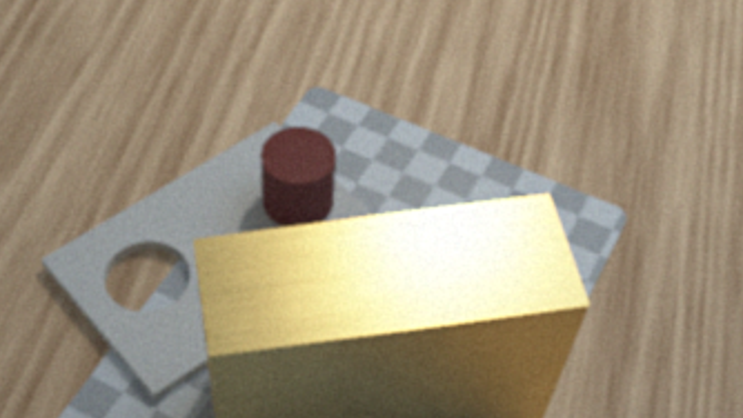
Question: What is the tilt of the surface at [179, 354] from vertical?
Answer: 90 degrees

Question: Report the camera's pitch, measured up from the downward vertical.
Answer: 39 degrees

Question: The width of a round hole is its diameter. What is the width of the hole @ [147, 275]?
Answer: 53 mm

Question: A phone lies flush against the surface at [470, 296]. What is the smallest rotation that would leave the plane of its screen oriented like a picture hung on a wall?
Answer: 90 degrees

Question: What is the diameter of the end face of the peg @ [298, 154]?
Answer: 46 mm

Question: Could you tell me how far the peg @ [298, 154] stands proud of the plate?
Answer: 46 mm

